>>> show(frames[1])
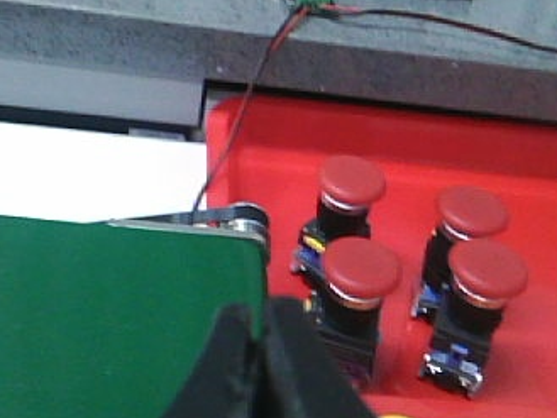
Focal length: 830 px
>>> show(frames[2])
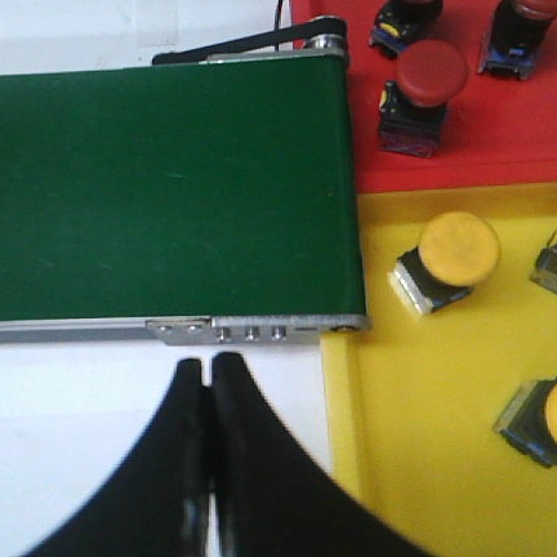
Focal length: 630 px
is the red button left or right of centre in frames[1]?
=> Right.
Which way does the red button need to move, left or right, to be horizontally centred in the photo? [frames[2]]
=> Left.
